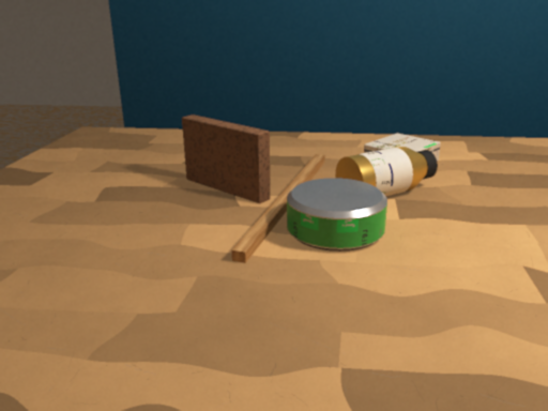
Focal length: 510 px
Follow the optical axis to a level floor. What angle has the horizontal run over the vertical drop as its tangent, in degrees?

67 deg

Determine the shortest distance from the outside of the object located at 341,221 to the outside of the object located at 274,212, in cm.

1.1 centimeters

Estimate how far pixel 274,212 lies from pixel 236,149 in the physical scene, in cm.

8.3 centimeters

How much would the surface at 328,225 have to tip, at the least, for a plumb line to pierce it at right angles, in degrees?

90 deg

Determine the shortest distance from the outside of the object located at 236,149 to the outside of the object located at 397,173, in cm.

6.7 centimeters

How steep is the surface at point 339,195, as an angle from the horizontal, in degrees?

0 deg

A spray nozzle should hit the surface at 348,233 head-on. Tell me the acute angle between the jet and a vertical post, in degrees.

90 deg

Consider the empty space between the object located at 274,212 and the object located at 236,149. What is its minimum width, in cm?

1.3 centimeters

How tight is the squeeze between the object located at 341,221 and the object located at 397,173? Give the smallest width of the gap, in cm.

1.1 centimeters

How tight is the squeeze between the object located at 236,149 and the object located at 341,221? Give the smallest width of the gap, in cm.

4.9 centimeters

